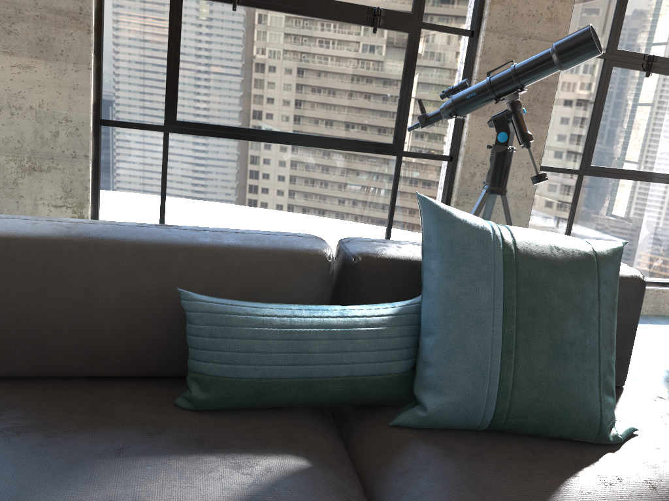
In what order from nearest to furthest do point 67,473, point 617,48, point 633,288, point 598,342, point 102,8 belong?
point 67,473 → point 598,342 → point 633,288 → point 102,8 → point 617,48

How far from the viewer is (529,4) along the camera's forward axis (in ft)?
9.35

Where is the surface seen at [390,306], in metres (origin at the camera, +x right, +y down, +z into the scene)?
(0.12, 0.12, 1.29)

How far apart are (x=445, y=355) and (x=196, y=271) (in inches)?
22.0

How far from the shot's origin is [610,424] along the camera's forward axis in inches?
47.4

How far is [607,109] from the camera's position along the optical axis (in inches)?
126

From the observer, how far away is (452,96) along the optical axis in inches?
95.7

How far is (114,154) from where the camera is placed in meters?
2.65

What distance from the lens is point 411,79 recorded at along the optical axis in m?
2.87

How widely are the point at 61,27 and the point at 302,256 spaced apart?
5.83 ft

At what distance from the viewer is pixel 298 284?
4.33 feet

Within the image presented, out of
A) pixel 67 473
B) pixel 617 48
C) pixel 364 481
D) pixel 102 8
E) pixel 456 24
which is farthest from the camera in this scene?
pixel 617 48

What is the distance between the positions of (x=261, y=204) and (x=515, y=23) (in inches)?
60.6

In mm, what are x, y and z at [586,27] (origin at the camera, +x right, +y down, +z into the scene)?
(910, -807, 2094)

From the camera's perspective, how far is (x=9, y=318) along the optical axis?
117 cm

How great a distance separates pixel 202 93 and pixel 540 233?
1854mm

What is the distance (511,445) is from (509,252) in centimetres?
40

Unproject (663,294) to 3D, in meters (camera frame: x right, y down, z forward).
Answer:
(2.01, 0.27, 3.54)

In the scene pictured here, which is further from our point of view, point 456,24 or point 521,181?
point 521,181

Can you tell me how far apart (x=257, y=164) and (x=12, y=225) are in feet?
5.48

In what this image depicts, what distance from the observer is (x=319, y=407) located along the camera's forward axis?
1308mm

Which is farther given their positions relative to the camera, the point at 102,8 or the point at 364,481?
the point at 102,8

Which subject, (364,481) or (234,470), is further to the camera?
(364,481)
